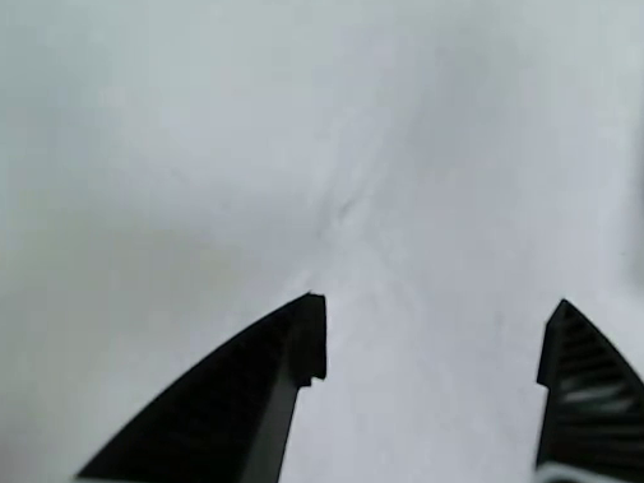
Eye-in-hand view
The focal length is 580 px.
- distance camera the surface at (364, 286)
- approx. 21.7 centimetres
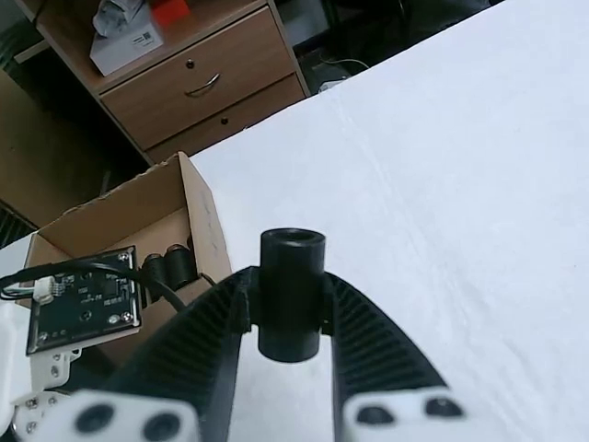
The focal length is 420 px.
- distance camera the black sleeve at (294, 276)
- approx. 12.9 centimetres
